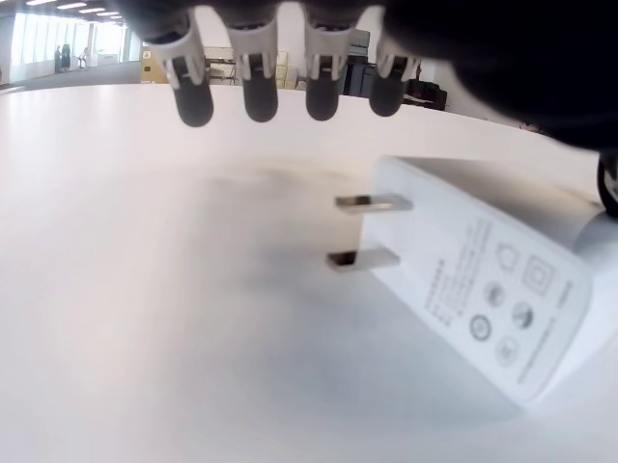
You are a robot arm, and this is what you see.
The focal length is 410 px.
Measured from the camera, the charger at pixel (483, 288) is 8 centimeters away.
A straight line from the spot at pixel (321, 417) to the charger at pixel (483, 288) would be 4 centimeters long.
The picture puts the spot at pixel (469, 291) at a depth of 8 centimeters.
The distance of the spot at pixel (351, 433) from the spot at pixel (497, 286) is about 4 centimeters.
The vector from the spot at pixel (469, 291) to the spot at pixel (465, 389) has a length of 2 centimeters.
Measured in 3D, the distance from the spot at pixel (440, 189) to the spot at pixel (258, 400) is 6 centimeters.
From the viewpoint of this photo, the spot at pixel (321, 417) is 6 centimeters away.
